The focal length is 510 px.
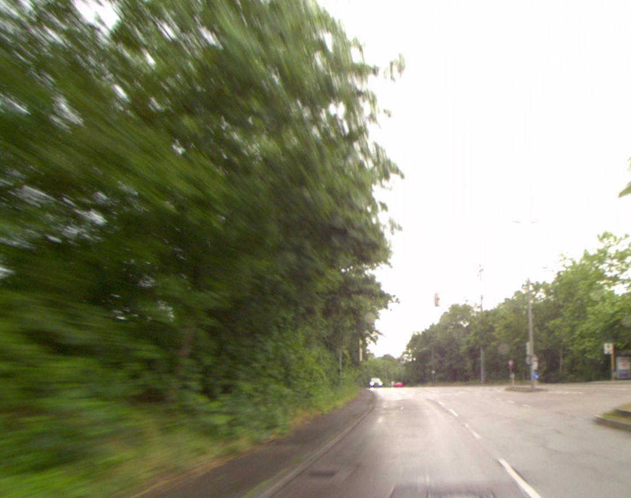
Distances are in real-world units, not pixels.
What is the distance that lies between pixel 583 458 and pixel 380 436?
18.4ft

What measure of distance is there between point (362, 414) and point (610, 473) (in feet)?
38.9

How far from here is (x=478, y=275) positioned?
235 ft

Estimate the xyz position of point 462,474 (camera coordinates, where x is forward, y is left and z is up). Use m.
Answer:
(8.04, -2.51, -3.85)

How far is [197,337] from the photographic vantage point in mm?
10590

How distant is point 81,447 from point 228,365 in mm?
6642

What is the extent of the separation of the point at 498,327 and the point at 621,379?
20259mm

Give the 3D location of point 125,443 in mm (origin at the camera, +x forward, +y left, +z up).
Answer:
(6747, 2324, -2441)

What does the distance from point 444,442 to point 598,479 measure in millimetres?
5813

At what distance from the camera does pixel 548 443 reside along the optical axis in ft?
34.2

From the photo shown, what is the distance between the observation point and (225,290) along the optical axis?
10.5 metres

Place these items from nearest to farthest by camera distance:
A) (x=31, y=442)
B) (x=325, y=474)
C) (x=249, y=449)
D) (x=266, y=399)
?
(x=31, y=442) < (x=325, y=474) < (x=249, y=449) < (x=266, y=399)

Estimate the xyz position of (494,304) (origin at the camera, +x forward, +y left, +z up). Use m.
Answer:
(73.80, -26.91, -7.54)

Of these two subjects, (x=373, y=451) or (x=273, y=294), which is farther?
(x=273, y=294)

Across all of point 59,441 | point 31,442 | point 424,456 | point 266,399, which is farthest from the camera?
point 266,399

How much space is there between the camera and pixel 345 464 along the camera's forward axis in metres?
8.94

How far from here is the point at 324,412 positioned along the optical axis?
1758 centimetres

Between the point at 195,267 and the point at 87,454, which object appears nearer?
the point at 87,454

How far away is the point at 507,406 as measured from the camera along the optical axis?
22294mm

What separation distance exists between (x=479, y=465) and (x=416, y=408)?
12453 mm

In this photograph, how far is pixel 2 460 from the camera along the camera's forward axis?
587cm

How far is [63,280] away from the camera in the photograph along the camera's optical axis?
9437 mm

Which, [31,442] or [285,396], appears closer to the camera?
[31,442]
